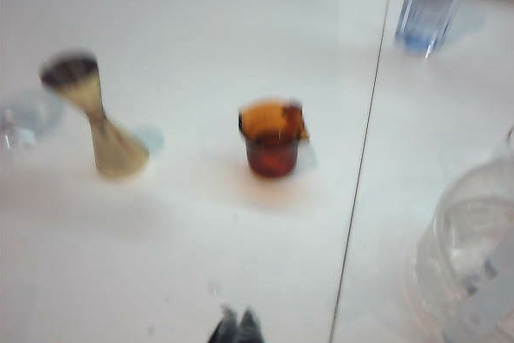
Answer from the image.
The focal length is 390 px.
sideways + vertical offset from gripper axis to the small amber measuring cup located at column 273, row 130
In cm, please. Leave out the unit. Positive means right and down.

-0.1, 9.0

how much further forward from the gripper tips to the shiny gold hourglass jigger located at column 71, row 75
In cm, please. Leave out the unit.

23.7

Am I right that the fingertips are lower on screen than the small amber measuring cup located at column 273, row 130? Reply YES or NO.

YES

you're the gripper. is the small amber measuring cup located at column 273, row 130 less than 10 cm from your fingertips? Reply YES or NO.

NO

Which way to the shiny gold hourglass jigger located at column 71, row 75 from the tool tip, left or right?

left

